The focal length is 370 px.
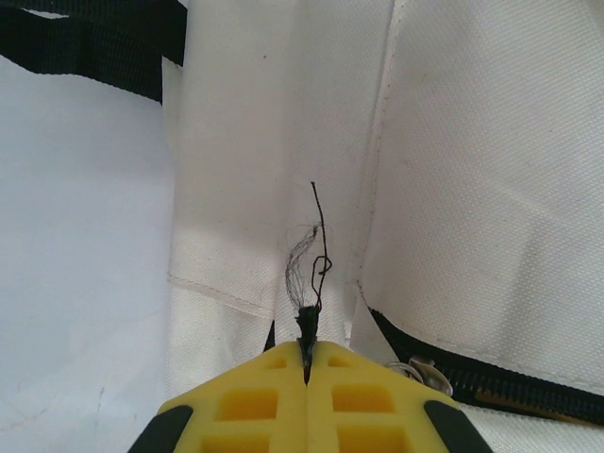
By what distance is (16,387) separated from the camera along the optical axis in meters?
0.202

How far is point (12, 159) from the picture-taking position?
195mm

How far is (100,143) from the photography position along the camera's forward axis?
0.188 m

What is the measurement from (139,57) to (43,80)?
0.198ft

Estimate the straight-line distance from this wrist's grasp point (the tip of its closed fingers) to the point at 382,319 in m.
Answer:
0.068

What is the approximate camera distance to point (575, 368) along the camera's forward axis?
0.447ft

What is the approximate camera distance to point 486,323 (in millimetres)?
139

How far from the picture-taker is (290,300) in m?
0.161

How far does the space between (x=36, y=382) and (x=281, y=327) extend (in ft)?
0.484

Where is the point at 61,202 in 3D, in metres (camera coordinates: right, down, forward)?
(-0.126, -0.012, 0.193)

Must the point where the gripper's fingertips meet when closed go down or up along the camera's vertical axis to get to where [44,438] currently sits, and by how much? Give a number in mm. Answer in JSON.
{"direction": "down", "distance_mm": 82}

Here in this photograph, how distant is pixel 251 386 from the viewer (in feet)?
0.235

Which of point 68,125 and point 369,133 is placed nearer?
point 369,133

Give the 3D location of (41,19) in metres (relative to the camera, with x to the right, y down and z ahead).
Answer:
(-0.122, -0.096, 0.172)

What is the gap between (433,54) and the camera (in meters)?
0.137

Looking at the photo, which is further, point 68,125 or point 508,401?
point 68,125

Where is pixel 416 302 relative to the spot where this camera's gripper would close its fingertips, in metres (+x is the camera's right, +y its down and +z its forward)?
(0.043, -0.005, 0.052)

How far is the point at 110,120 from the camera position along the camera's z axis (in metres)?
0.186

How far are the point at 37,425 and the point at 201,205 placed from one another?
16.0 cm

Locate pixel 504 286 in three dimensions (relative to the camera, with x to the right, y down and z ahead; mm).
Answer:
(75, 23, 138)

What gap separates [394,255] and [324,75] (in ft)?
0.256

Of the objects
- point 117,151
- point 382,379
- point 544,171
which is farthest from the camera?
point 117,151

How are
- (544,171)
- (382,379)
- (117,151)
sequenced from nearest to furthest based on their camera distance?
(382,379), (544,171), (117,151)

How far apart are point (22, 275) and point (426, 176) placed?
211mm

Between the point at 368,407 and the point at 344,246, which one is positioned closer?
the point at 368,407

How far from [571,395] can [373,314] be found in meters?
0.078

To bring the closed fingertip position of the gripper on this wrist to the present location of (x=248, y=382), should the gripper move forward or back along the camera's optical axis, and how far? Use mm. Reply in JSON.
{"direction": "back", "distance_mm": 22}
